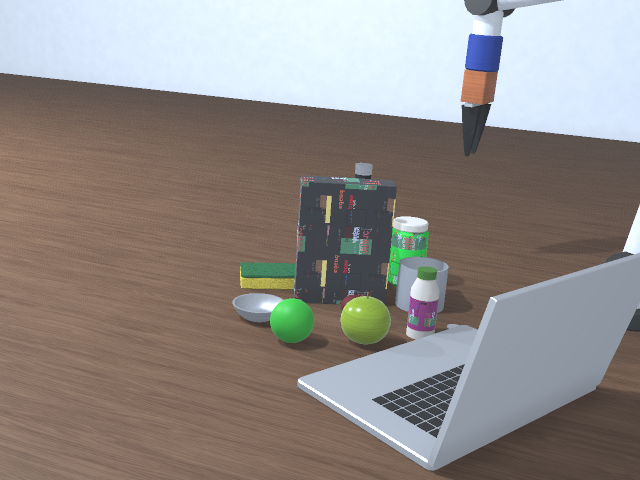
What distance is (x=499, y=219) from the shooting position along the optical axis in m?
1.953

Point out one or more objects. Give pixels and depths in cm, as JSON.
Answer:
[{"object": "jar", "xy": [407, 242], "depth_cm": 135.3}, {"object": "ball", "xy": [292, 320], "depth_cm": 107.5}]

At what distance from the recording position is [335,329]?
1172 millimetres

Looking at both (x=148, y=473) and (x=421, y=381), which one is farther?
(x=421, y=381)

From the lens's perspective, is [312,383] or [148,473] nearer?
[148,473]

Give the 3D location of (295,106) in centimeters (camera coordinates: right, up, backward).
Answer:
(-14.2, 77.3, -426.0)

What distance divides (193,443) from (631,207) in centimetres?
178.1

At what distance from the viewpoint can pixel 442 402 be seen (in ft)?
3.080

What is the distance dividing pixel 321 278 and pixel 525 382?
0.482m

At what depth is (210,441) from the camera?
838 mm

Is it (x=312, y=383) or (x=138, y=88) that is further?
(x=138, y=88)

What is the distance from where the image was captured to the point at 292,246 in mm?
1591

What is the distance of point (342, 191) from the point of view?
1220 mm

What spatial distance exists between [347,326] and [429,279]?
0.486ft

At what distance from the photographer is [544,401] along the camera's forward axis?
92.4 centimetres

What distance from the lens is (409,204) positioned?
2.051 metres

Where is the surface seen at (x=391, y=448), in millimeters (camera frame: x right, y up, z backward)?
(83, -241, -850)

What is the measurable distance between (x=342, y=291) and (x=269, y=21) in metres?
3.310
